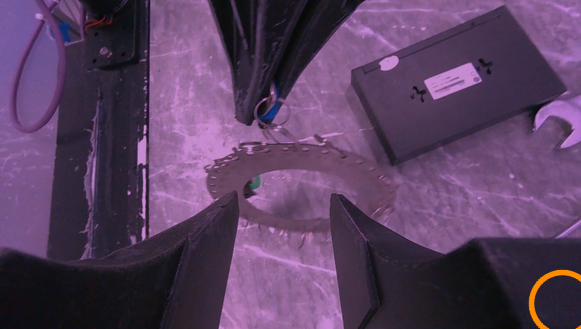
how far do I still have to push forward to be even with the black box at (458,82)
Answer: about 150 millimetres
